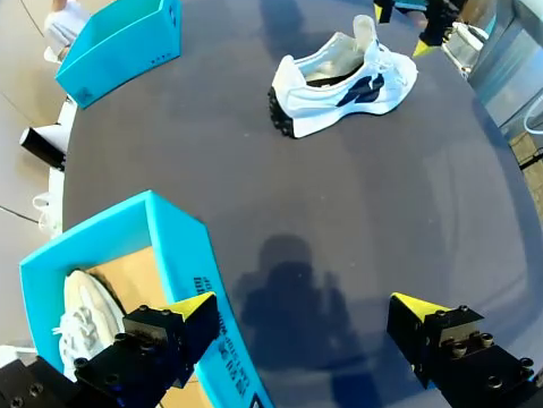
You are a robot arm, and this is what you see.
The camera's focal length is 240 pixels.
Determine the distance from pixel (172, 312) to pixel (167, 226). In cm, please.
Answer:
Roughly 14.1 cm.
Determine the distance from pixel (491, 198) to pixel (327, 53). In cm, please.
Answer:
Roughly 38.8 cm.
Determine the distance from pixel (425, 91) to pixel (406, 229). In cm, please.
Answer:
Roughly 30.5 cm.
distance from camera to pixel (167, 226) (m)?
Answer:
Somewhere near 0.209 m.
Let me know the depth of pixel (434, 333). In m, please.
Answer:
0.058 m.
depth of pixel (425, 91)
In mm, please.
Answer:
The camera is 377 mm from pixel (425, 91).
